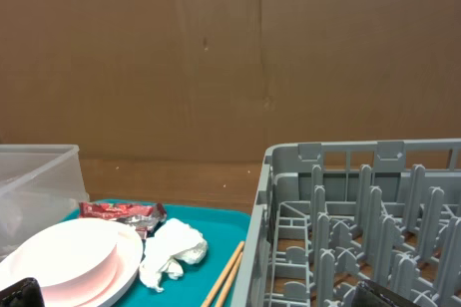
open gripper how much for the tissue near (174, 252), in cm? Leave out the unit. 5.7
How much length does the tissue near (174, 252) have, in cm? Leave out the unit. 8.5
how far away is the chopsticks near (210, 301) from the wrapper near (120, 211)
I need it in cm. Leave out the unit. 20.9
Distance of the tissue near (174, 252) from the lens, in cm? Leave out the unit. 36.3
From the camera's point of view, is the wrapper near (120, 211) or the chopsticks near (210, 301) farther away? wrapper
